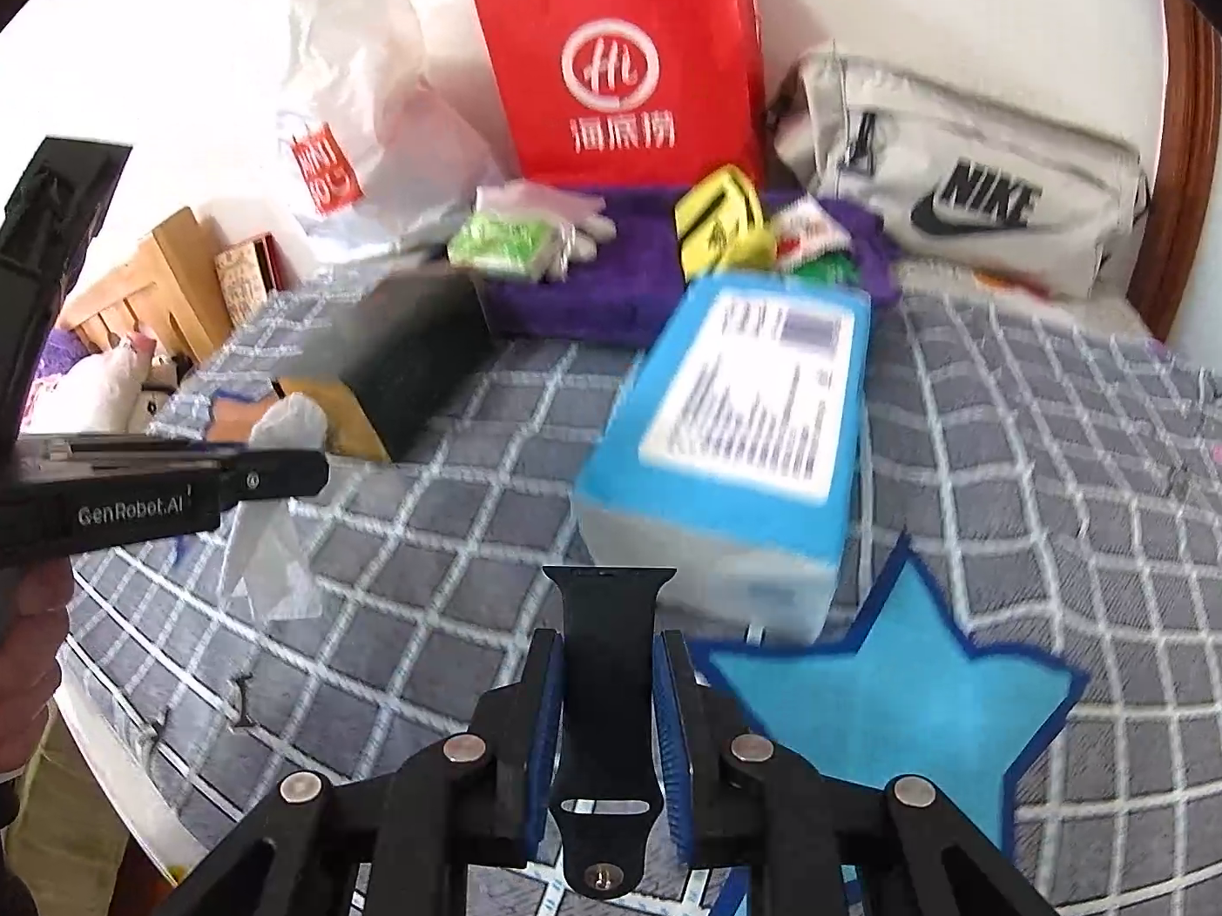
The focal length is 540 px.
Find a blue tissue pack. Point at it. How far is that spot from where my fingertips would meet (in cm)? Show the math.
Where the fingertips would meet: pixel (613, 657), depth ≈ 12.9 cm
Blue tissue pack: pixel (719, 473), depth ≈ 16.7 cm
Forward = object depth − fingertip depth = 16.7 − 12.9 = 3.8 cm
Right of the fingertips ≈ 3.4 cm
Down from the fingertips ≈ -4.8 cm
Distance = √(forward² + right² + down²) = √(3.8² + 3.4² + (-4.8)²) = 7.0 cm
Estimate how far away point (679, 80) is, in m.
0.333
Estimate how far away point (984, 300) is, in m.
0.315
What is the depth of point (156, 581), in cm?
25.1
